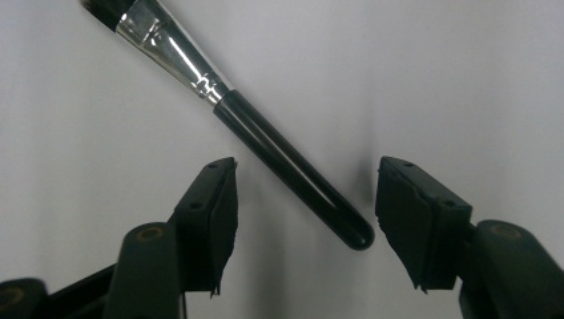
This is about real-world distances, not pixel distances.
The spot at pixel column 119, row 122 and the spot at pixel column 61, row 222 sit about 47 mm from each other.
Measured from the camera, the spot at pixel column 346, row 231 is 104 mm away.
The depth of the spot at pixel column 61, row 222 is 116 mm.
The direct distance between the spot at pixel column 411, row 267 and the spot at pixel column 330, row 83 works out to 68 mm.
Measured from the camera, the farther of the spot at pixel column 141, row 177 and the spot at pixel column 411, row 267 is the spot at pixel column 141, row 177.
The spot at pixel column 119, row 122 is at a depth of 111 mm.
